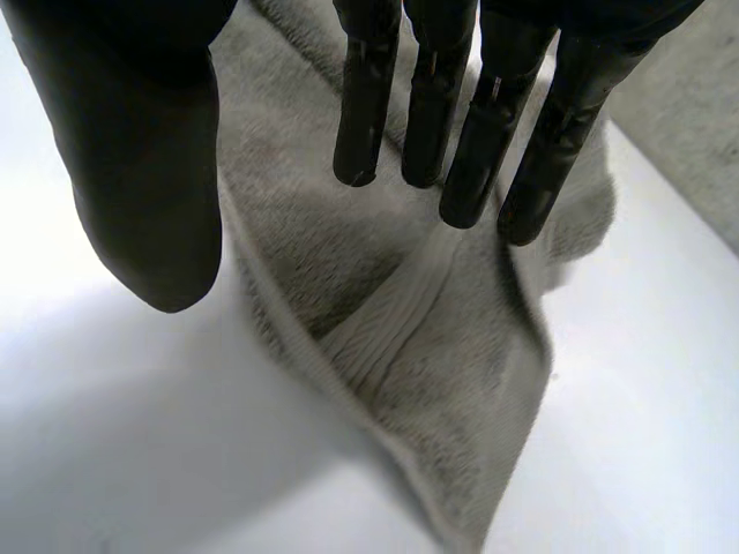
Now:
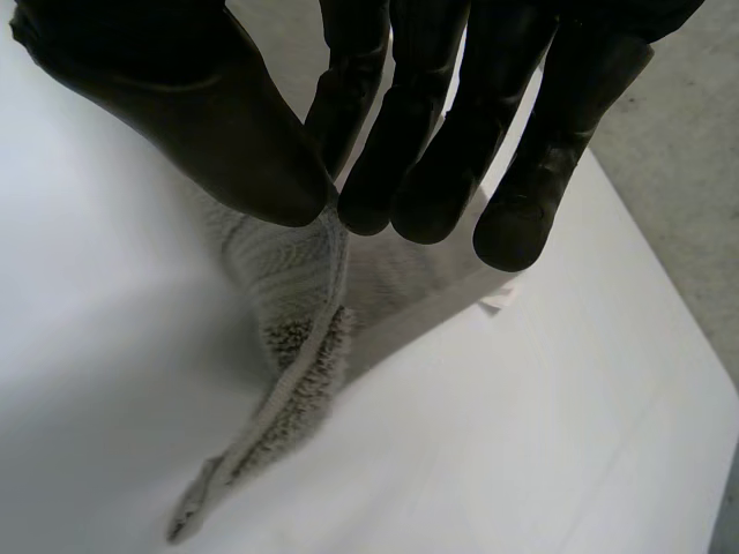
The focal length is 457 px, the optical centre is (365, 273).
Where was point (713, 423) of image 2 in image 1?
out of view
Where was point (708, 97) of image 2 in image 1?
out of view
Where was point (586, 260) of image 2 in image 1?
[728, 327]
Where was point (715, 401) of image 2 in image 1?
out of view
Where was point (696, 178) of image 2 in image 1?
out of view
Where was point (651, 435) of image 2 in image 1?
out of view
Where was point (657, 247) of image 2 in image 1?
out of view
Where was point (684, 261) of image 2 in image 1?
out of view
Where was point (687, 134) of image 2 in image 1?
out of view
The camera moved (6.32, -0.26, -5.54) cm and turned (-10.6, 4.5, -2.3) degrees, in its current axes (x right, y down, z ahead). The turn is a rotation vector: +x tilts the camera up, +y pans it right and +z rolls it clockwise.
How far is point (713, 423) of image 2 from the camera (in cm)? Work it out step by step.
Same point in image 1: out of view, so can't triangulate
Depth: about 54.3 cm
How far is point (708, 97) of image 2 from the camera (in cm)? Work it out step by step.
Same point in image 1: out of view, so can't triangulate
Depth: about 56.4 cm
